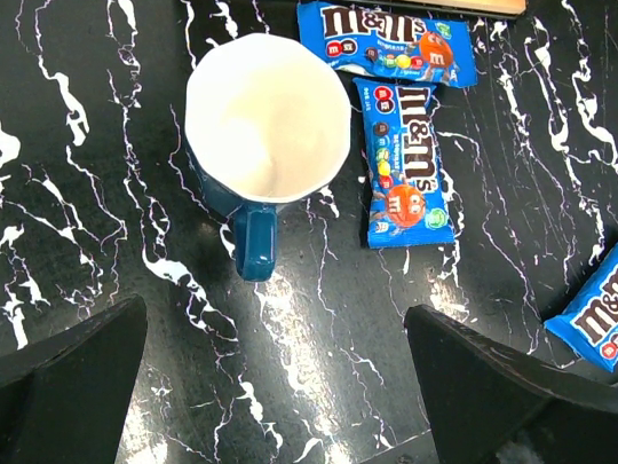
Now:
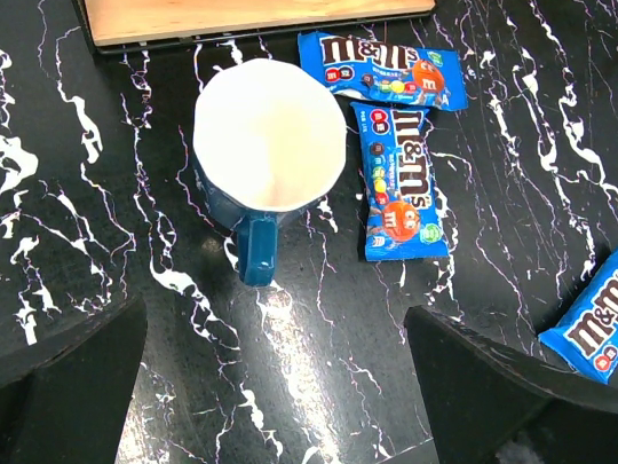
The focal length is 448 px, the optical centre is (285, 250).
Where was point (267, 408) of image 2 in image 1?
[266, 400]
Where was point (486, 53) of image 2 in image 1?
[497, 24]
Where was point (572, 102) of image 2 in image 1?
[586, 77]
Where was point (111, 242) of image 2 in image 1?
[101, 230]
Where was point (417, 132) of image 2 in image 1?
[423, 110]
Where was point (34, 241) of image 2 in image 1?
[19, 229]
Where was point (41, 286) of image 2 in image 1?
[28, 278]
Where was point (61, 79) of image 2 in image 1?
[42, 54]
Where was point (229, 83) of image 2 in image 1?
[223, 61]
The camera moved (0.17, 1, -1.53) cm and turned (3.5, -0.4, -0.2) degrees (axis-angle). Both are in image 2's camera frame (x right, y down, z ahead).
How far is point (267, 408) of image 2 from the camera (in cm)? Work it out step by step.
Match in image 1: (266, 400)
Lens distortion: small
Without the rotation = (266, 400) rotated by (-3.5, 0.4, 0.2) degrees = (268, 431)
Parallax in y = 431 − 408 = 23 px
Pixels from centre = 431 − 250 = 181 px
Depth = (focal length × move down − pixels from centre × move ahead) / parallax = (448 × 1 − 181 × (-1.53)) / 23 = (448 − (-276.93)) / 23 = 724.93 / 23 = 31.5 cm
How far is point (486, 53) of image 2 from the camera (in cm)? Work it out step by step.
Match in image 1: (497, 24)
Lens distortion: small
Without the rotation = (497, 24) rotated by (-3.5, 0.4, 0.2) degrees = (496, 57)
Parallax in x = 496 − 486 = 10 px
Pixels from centre = 496 − 285 = 211 px
Depth = (focal length × move right − pixels from centre × move ahead) / parallax = (448 × 0.17 − 211 × (-1.53)) / 10 = (76.16 − (-322.83)) / 10 = 398.99 / 10 = 39.9 cm
